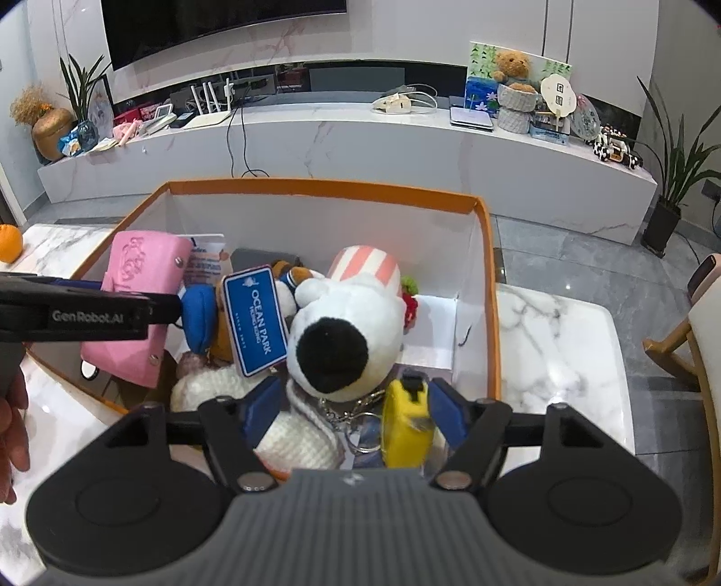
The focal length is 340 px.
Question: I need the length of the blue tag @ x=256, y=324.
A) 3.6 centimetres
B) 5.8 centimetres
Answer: B)

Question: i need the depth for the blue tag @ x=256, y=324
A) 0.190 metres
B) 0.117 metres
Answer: A)

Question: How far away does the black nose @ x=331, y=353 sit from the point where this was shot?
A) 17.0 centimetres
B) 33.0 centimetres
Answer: A)

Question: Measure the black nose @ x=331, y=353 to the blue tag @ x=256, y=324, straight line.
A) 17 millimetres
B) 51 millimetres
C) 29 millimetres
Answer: B)

